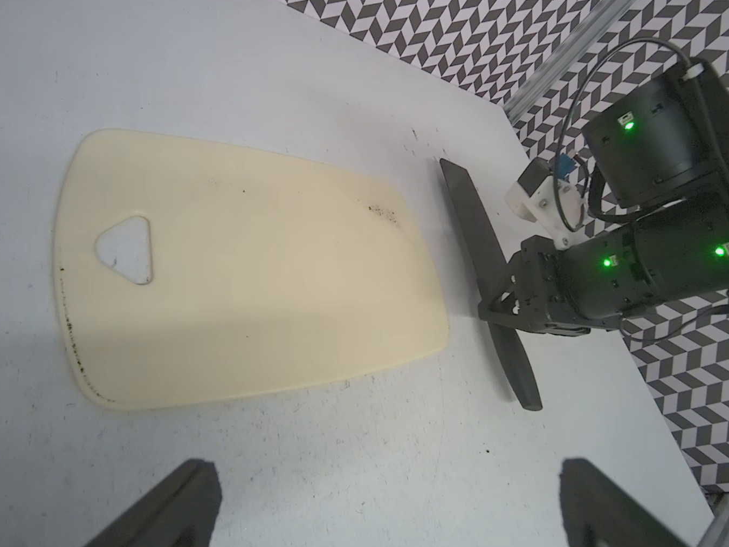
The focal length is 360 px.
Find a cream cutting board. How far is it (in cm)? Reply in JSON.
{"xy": [291, 294], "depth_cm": 28.7}
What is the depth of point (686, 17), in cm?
59.9
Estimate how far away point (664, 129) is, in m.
0.216
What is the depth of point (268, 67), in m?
0.425
